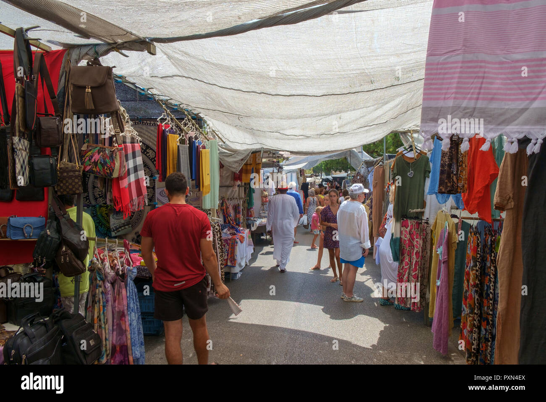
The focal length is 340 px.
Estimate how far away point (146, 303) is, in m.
4.762
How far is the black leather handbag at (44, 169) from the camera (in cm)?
274.8
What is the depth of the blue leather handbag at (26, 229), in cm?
304.1
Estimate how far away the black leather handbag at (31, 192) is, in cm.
317.0
